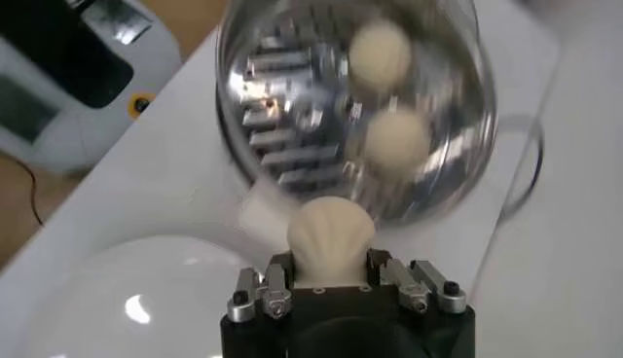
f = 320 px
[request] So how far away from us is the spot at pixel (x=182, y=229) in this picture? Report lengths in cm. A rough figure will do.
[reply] 44 cm from the camera.
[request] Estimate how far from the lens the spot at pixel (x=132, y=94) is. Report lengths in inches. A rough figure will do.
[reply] Somewhere near 38 in.
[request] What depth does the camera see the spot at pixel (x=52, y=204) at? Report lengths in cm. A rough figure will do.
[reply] Maybe 107 cm.
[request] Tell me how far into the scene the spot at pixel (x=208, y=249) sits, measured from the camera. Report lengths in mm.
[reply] I'd estimate 433 mm.
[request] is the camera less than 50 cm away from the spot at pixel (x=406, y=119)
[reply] yes
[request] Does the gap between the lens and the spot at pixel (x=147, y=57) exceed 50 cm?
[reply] yes
